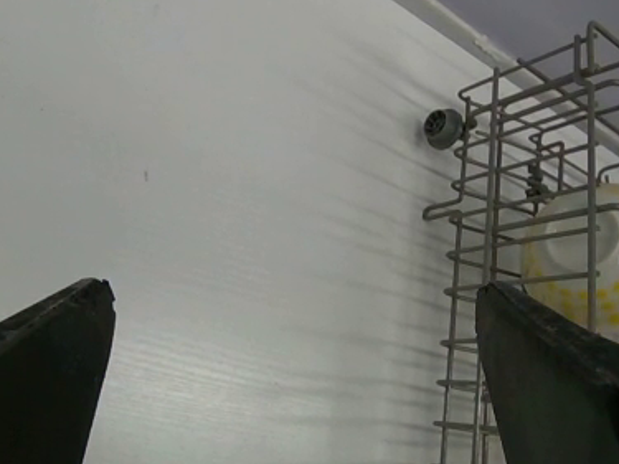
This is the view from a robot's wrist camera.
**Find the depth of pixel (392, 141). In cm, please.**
53.4 centimetres

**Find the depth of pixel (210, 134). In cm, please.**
43.1 centimetres

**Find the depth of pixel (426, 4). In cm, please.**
59.6 centimetres

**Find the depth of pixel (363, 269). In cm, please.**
49.1 centimetres

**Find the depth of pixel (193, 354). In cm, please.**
39.5 centimetres

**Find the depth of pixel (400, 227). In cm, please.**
52.1 centimetres

